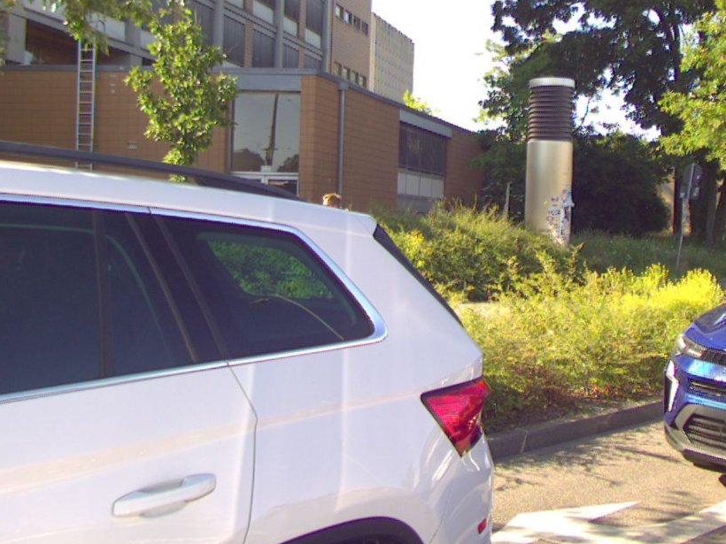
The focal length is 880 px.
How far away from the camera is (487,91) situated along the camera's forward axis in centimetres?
2285

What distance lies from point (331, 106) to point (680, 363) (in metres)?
18.9

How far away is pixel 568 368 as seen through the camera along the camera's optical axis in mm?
6990

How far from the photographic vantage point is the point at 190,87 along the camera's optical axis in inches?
678

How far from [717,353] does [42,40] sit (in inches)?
1231

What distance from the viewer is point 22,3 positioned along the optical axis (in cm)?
480

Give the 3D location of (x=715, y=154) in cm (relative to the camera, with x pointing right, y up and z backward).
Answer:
(475, 154, -1176)

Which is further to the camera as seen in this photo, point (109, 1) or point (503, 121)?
point (503, 121)

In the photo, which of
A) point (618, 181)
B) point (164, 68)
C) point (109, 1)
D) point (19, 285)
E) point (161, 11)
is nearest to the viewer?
point (19, 285)

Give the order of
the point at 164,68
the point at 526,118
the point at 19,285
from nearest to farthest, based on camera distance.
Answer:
the point at 19,285, the point at 164,68, the point at 526,118

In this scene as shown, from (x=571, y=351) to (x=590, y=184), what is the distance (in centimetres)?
3525

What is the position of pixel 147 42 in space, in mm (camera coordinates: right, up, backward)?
(-4140, 4273, -16769)

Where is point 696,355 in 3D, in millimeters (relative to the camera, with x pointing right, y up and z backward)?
(1976, -472, -5228)

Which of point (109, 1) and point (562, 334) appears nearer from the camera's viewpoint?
point (109, 1)

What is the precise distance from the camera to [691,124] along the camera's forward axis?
10.8m

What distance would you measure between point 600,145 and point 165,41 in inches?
1238

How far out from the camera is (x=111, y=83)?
24.1 meters

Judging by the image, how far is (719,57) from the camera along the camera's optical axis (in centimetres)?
1117

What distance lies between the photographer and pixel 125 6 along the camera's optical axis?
4780 mm

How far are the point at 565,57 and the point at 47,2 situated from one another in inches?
1384

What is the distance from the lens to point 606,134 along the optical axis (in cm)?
4558

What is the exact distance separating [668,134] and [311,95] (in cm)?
1236

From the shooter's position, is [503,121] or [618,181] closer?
[503,121]
